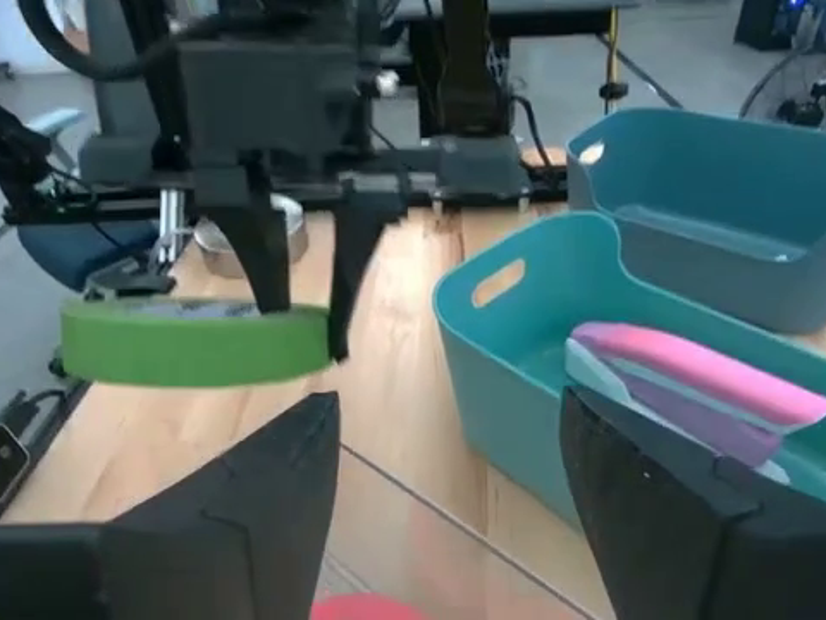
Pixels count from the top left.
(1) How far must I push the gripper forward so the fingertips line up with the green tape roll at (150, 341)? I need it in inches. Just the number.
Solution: 3.9
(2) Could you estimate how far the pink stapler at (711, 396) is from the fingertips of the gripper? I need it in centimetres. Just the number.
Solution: 30.4
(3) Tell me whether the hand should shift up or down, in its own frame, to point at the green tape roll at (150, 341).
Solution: down
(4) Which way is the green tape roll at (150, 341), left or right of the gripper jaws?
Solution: left
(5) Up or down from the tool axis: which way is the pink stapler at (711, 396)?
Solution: down
